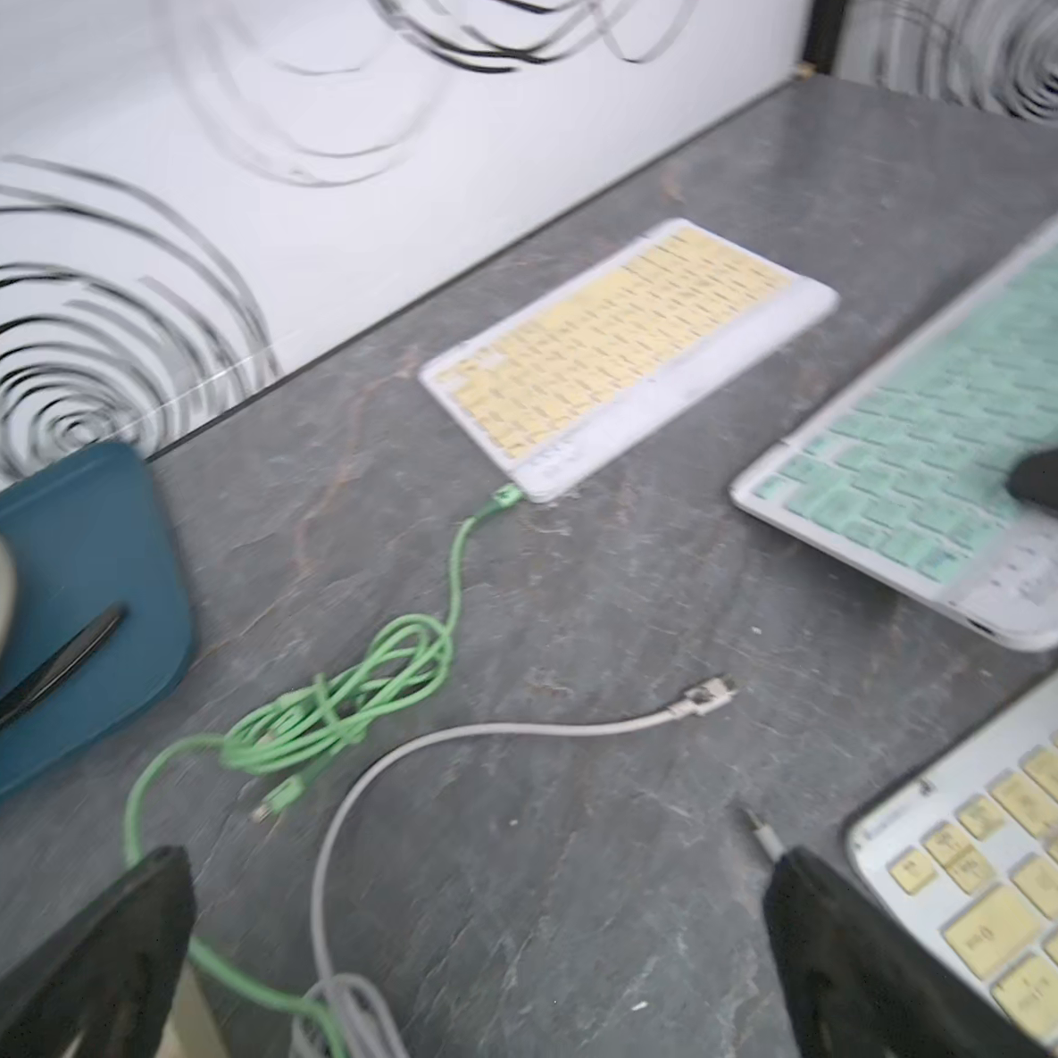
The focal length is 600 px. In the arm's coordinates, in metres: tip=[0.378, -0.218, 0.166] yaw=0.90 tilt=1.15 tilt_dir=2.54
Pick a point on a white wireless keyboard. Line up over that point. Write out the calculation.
White wireless keyboard: at (1003, 377)
Where the gripper would land: (554, 963)
Error right in the image ≈ 0.222 m
Error up in the image ≈ 0.198 m
Image right, in the arm's axes = (cos(yaw), sin(yaw)) = (cos(0.90), sin(0.90)) = (0.622, 0.783)
Image up, in the arm's axes = (-sin(yaw), cos(yaw)) = (-0.783, 0.622)
Move = error right × image right + error up × image up = 0.222 × (0.622, 0.783) + 0.198 × (-0.783, 0.622) = (-0.017, 0.297) m
Target = tip + move = (0.378, -0.218) + (-0.017, 0.297) = (0.361, 0.079) m
Length of the move = √((-0.017)² + 0.297²) = 0.297 m
Lined up before moving (within 0.02 m)? 0.297 ≥ 0.02, so no
